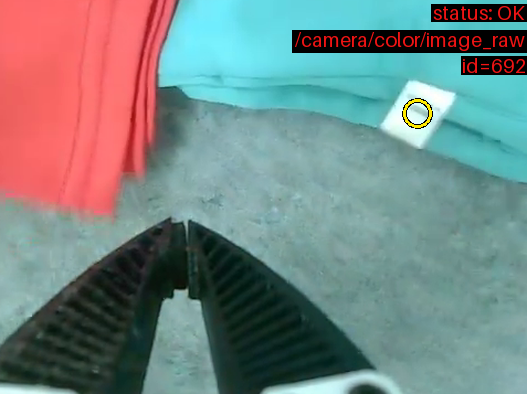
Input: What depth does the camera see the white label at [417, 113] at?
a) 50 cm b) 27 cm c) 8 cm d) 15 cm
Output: d) 15 cm
